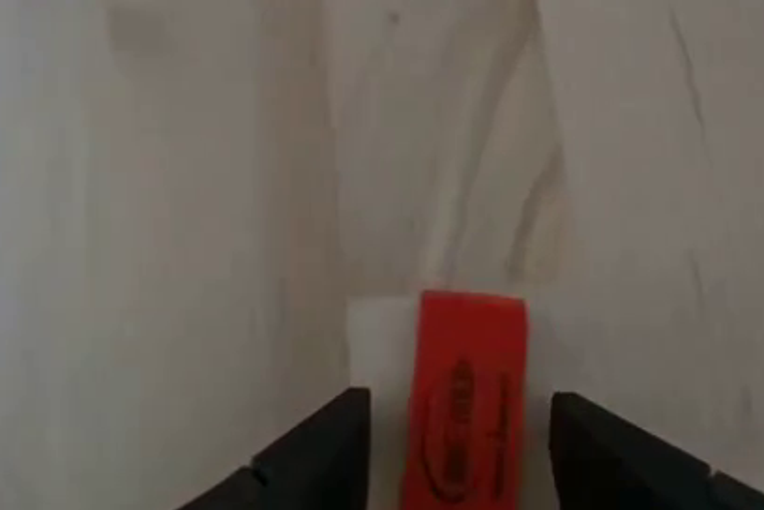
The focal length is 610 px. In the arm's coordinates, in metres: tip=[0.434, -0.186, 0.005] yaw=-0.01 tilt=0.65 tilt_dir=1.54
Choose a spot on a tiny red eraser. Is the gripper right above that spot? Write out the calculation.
Tiny red eraser: pixel (463, 434)
Spot straight below the gripper: (470, 426)
Error right in the picture ≈ -0.001 m
Error up in the picture ≈ -0.001 m
Picture right, in the arm's axes = (cos(yaw), sin(yaw)) = (cos(-0.01), sin(-0.01)) = (1.000, -0.010)
Picture up, in the arm's axes = (-sin(yaw), cos(yaw)) = (0.010, 1.000)
Move = error right · picture right + error up · picture up = -0.001 · (1.000, -0.010) + (-0.001) · (0.010, 1.000) = (-0.001, -0.001) m
Goal = tip + move = (0.434, -0.186) + (-0.001, -0.001) = (0.433, -0.187) m
Length of the move = √((-0.001)² + (-0.001)²) = 0.001 m
Lined up (within 0.02 m)? 0.001 < 0.02, so yes
